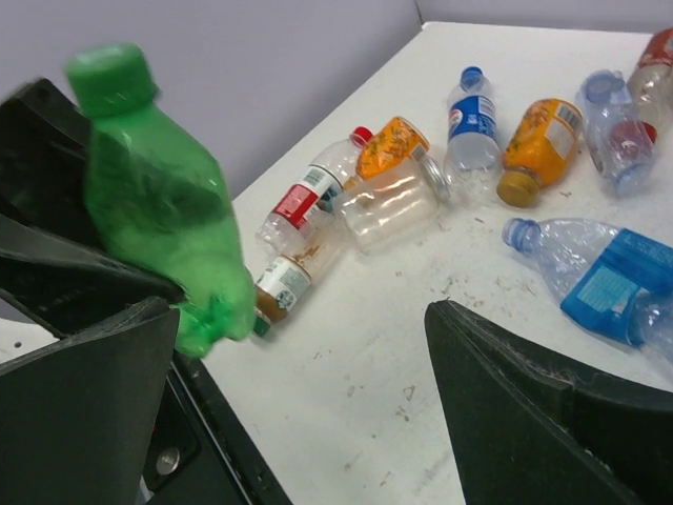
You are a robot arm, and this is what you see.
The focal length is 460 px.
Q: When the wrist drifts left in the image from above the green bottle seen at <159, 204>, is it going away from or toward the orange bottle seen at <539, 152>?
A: away from
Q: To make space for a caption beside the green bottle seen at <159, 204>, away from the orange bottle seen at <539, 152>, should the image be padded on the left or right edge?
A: left
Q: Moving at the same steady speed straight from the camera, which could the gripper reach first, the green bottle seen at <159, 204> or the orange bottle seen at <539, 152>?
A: the green bottle
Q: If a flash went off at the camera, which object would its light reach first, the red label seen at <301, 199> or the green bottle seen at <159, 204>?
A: the green bottle
